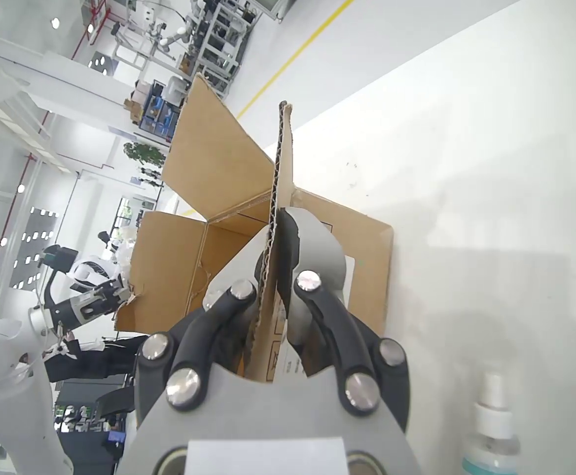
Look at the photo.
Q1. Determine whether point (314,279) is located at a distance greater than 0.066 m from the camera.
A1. yes

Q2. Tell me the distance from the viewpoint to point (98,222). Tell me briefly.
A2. Depth: 6.71 m.

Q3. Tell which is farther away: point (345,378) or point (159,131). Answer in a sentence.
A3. That would be point (159,131).

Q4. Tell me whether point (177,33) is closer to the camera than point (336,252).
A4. no

